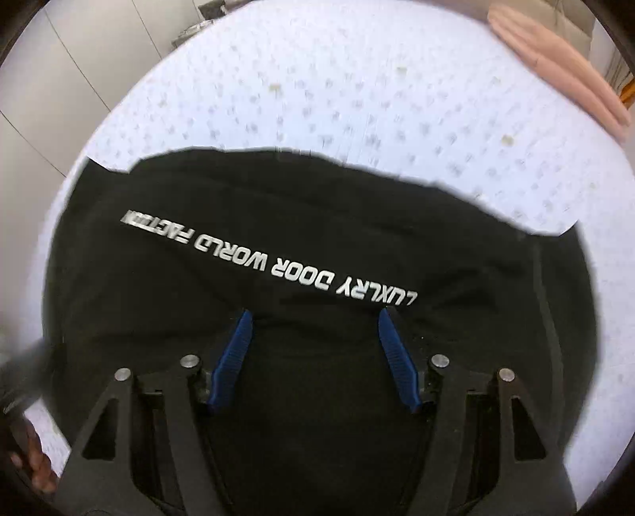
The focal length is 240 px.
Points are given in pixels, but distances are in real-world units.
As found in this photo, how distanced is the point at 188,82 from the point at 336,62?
0.975 ft

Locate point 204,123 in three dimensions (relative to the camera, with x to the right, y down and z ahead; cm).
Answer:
(-15.2, -18.4, 27.4)

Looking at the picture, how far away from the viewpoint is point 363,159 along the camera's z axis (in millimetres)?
227

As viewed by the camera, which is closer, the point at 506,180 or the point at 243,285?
the point at 243,285

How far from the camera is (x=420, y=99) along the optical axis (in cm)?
27.1

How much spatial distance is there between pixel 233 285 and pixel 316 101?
26.5 centimetres

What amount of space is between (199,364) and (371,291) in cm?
10.3

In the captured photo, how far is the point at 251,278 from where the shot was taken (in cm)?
14.3

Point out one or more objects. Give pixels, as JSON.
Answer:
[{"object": "garment", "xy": [278, 206]}]

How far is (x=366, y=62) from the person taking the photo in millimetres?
321

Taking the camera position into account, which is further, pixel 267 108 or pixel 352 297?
pixel 267 108

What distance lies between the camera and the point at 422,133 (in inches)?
9.46

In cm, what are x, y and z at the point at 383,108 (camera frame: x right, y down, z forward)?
(9.1, -19.1, 26.0)

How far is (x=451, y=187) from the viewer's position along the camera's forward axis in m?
0.209

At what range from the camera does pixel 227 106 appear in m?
0.284

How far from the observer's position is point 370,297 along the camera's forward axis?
0.140 m

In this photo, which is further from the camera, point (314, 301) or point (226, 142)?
point (226, 142)
